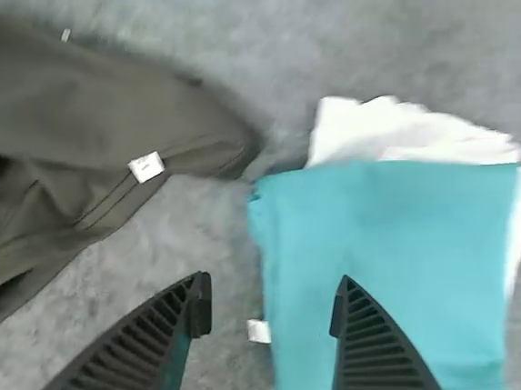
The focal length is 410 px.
Prompt: Please work out how wide the small white label near x=146, y=167 is. In cm, please. A rough figure will do. Leave out the unit.
Response: 2

Prompt: Could you tell me how far apart the folded teal shirt near x=396, y=272 and the white folded shirt near x=378, y=126 really are in cm? A rough figure will do. Leave out the unit.
Response: 9

